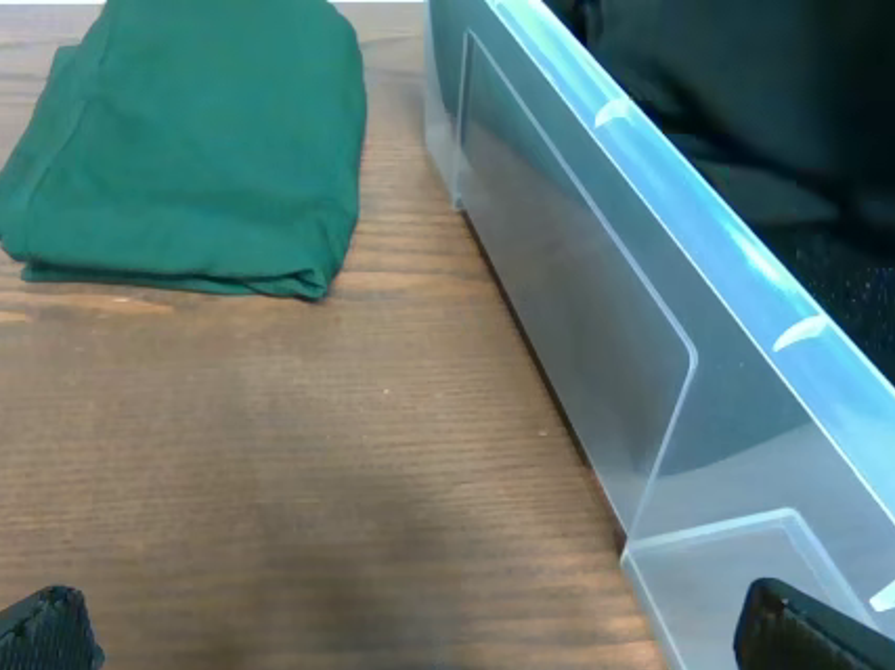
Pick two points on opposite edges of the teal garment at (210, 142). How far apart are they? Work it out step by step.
True span ≈ 16.2 cm
Edges: (25, 130), (360, 152)
Span in the image = √((360 - 25)² + (152 - 130)²) = 336 px
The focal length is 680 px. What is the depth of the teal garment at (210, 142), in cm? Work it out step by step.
Depth = focal length · true span / span in the image = 680 · 16.2 / 336 = 32.8 cm
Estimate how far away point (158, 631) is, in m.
0.21
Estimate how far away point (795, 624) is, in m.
0.08
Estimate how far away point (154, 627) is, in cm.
21.3
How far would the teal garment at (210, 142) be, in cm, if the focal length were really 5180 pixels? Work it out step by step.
Depth = focal length · true span / span in the image = 5180 · 16.2 / 336 = 249.8 cm
